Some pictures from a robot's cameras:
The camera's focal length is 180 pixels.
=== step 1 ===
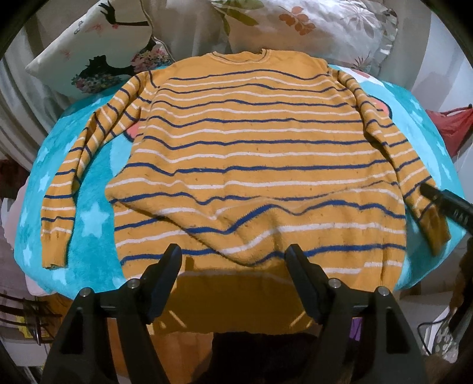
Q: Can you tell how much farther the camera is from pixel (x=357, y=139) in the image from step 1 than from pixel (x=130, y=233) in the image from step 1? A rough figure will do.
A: 41 millimetres
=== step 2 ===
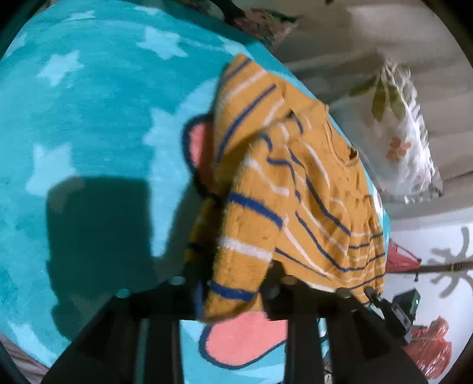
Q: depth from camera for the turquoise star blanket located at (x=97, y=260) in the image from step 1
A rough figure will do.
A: 164 millimetres
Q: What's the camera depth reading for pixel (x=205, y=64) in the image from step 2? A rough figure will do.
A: 158 millimetres
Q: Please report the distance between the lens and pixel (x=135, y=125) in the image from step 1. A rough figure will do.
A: 251 millimetres
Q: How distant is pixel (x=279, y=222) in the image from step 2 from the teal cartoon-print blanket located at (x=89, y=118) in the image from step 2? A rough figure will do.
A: 155 millimetres
